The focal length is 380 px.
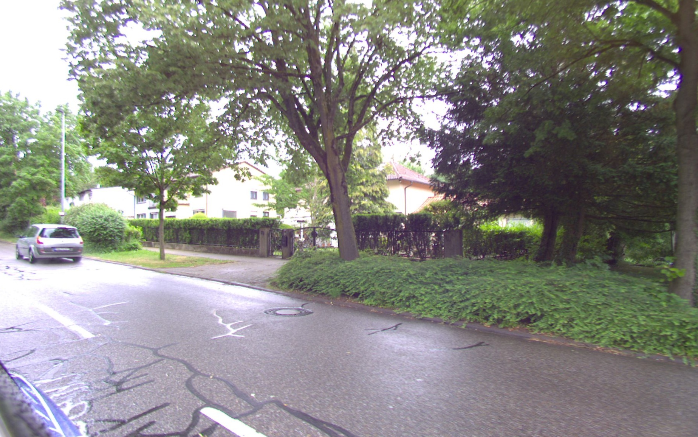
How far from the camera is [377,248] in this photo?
14.1 meters

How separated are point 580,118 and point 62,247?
17692 millimetres

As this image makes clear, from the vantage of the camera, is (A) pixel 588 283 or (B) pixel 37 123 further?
(B) pixel 37 123

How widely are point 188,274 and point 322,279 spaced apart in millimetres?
6025

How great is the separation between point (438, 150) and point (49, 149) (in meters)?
37.4

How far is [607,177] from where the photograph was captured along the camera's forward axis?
920 centimetres

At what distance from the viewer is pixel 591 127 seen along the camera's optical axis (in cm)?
848

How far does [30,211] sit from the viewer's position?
32743 millimetres

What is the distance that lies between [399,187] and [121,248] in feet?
67.1

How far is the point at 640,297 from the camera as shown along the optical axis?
219 inches

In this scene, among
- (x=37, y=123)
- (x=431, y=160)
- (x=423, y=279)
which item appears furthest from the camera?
(x=37, y=123)

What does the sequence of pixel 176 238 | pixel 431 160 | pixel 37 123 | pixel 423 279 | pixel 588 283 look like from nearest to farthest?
pixel 588 283 → pixel 423 279 → pixel 431 160 → pixel 176 238 → pixel 37 123

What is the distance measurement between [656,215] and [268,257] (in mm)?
15033

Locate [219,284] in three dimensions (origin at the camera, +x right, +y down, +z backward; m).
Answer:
(-3.72, 1.83, -10.76)

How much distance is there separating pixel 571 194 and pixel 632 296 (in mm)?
5745

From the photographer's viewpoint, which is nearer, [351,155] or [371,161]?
[351,155]

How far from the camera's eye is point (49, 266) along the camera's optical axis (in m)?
14.2

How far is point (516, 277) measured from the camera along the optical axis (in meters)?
6.86

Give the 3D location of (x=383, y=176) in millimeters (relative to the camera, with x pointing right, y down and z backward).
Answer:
(1945, -2333, -21522)

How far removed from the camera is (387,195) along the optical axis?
2098cm

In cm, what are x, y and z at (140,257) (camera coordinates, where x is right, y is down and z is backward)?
(-1047, 191, -1879)

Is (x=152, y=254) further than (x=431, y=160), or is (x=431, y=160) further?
(x=152, y=254)

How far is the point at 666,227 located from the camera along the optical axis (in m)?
11.9
